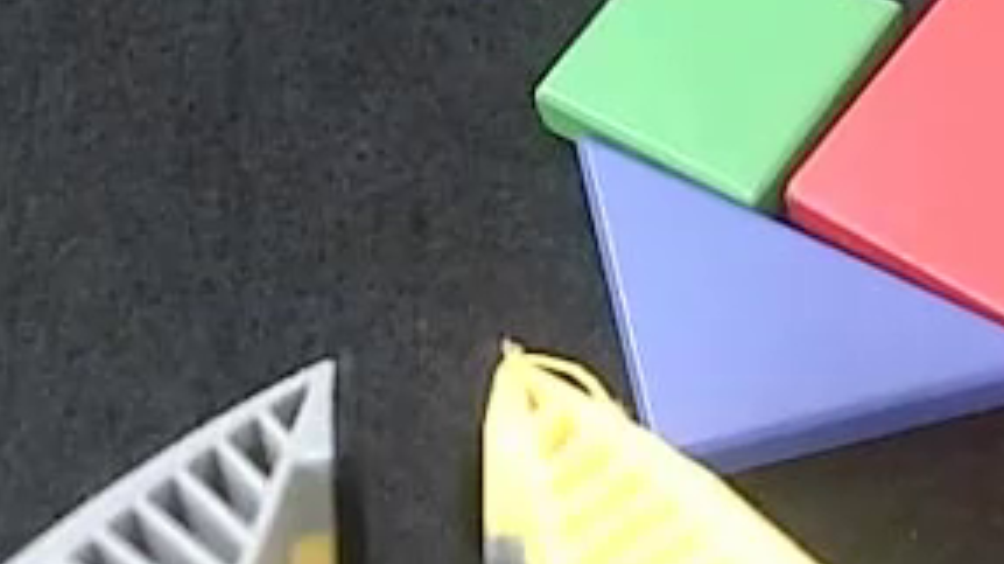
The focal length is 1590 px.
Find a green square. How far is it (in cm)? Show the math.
Location: (729, 47)
Edge pixels: (597, 15), (833, 110)
Apparent size = √((833 − 597)² + (110 − 15)²) = 254 px
True size ≈ 3.4 cm
Depth = focal length × true size ÷ apparent size = 1590 × 3.4 ÷ 254 = 21.3 cm
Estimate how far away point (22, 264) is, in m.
0.23
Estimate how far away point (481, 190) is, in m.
0.22
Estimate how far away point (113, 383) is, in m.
0.22
